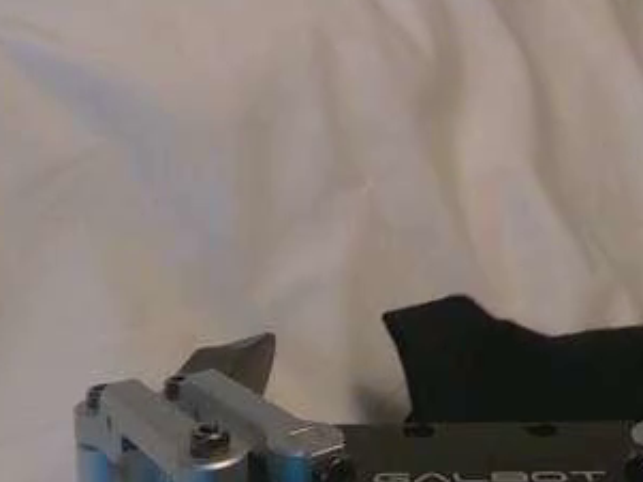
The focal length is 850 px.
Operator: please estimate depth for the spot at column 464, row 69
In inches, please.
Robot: 13.1 inches
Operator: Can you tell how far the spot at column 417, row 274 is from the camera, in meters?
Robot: 0.261 meters
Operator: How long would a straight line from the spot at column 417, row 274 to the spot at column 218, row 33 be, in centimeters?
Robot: 9.6 centimeters
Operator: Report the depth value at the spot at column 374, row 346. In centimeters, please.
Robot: 24.1 centimeters
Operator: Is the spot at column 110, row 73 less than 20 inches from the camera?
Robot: Yes
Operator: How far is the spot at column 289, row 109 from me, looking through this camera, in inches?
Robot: 10.2 inches
